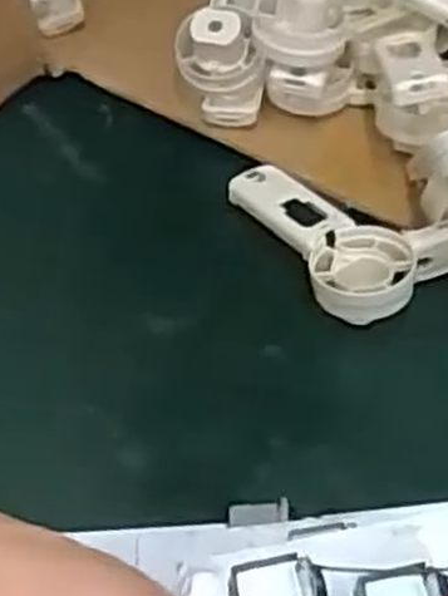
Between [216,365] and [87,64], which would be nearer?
[216,365]

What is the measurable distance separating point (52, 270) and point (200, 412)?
94 millimetres

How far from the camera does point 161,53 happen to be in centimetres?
46.1

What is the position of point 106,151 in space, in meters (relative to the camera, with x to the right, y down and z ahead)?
(-0.053, -0.066, 0.435)

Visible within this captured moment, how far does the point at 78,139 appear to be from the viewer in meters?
0.439

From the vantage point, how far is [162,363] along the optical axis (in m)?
0.358

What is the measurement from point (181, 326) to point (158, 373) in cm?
2.2

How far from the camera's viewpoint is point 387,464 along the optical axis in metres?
0.333

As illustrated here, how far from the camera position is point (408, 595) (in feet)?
0.787

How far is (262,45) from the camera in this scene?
40.0 centimetres

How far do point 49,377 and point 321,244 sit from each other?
11.5 cm

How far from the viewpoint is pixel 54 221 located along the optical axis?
41.4cm

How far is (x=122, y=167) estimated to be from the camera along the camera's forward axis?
42.8 cm

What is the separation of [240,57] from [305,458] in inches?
7.31

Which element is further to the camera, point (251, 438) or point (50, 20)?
point (50, 20)

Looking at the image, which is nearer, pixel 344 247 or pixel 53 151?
pixel 344 247

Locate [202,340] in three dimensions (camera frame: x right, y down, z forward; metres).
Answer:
(-0.008, 0.016, 0.364)

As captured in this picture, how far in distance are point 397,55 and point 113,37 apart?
15.1 cm

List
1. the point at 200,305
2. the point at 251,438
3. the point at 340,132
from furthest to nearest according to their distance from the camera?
the point at 340,132 > the point at 200,305 > the point at 251,438

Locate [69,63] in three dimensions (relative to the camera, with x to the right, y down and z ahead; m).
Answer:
(-0.074, -0.112, 0.465)

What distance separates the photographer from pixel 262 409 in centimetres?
34.7

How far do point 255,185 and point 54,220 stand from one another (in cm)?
8.8

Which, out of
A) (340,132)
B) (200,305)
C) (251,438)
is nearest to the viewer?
(251,438)
